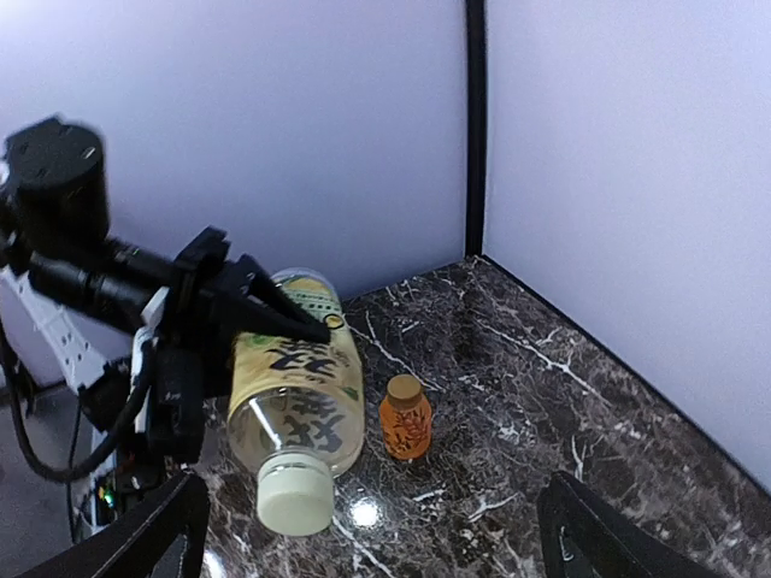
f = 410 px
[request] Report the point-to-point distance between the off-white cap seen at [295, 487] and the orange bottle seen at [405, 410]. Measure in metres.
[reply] 0.329 m
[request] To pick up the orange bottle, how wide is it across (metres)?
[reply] 0.061 m
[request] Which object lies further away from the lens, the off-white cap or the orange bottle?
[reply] the orange bottle
